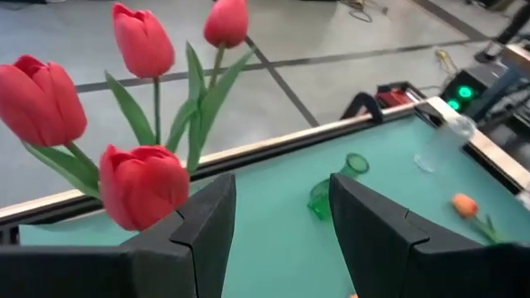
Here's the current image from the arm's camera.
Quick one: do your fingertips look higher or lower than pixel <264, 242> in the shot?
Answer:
higher
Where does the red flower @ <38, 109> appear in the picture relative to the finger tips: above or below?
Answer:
above
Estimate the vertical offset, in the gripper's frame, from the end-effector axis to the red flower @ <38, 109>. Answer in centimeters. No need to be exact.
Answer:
up by 2
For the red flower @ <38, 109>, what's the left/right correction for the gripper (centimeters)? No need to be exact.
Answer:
left by 11
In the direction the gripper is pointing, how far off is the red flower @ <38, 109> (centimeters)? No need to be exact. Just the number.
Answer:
3
